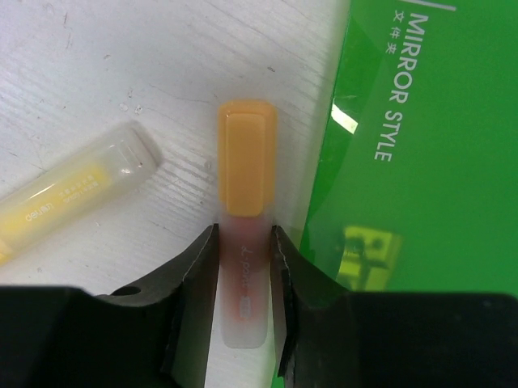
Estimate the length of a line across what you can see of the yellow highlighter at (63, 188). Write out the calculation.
Real size: about 2.1 cm
Edges: (51, 169), (79, 213)
Apparent size = sqrt((79 - 51)^2 + (213 - 169)^2) = 52 px
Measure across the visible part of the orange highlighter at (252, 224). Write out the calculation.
Real size: about 2.2 cm
Edges: (219, 224), (271, 224)
Apparent size = 271 - 219 = 52 px
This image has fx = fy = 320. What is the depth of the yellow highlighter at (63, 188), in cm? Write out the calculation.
Depth = focal length * real size / apparent size = 320 * 2.1 / 52 = 12.9 cm
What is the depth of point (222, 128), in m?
0.119
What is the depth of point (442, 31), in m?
0.116
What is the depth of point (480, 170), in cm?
13.4
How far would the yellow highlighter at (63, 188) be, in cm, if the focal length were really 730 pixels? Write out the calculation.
Depth = focal length * real size / apparent size = 730 * 2.1 / 52 = 29.5 cm
